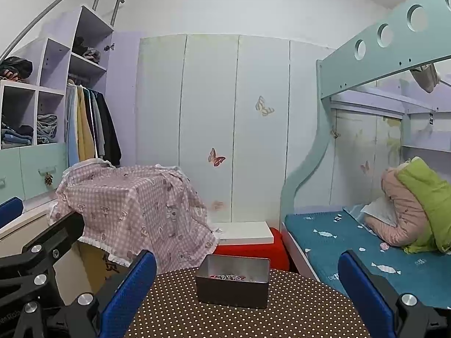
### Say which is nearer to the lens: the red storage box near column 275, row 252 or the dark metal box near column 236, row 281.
The dark metal box.

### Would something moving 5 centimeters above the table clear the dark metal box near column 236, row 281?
No.

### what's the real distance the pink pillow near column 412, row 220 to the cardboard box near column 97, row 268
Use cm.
178.5 centimeters.

